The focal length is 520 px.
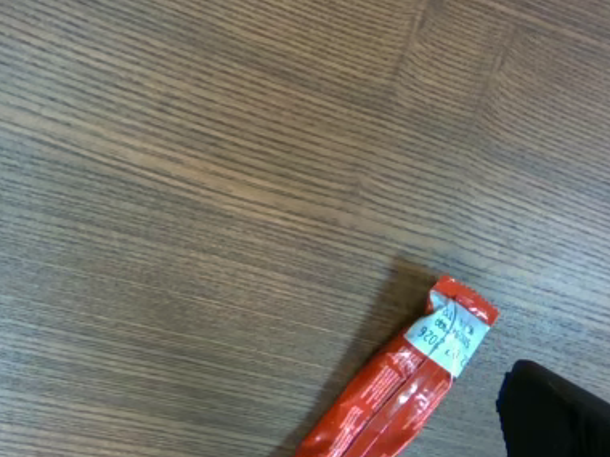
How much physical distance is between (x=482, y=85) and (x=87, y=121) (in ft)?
0.48

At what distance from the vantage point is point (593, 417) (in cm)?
7.8

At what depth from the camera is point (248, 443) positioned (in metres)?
0.21

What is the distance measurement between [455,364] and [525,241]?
6.1 centimetres

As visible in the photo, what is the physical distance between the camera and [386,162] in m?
0.20

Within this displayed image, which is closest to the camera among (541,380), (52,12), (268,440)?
(541,380)

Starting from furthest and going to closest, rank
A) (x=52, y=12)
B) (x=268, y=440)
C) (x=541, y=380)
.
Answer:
(x=268, y=440) > (x=52, y=12) > (x=541, y=380)

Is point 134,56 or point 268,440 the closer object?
point 134,56

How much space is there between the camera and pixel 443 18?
0.20 m

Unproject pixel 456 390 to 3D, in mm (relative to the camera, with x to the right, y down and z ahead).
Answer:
(62, 67, 227)

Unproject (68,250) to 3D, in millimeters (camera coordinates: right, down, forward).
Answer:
(-83, 8, 175)

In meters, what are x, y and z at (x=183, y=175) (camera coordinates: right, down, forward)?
(-0.043, -0.019, 0.182)

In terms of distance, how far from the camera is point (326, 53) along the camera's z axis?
188mm

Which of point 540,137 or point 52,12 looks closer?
point 52,12

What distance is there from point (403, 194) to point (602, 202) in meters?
0.09

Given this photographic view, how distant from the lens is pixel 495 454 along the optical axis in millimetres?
238

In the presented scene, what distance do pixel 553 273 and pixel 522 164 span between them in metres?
0.05

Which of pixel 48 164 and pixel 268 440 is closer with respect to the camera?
pixel 48 164

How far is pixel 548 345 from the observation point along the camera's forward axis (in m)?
0.23

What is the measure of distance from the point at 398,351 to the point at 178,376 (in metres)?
0.08

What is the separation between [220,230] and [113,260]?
0.131 feet

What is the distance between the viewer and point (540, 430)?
8.9 cm

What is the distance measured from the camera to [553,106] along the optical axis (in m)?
0.22
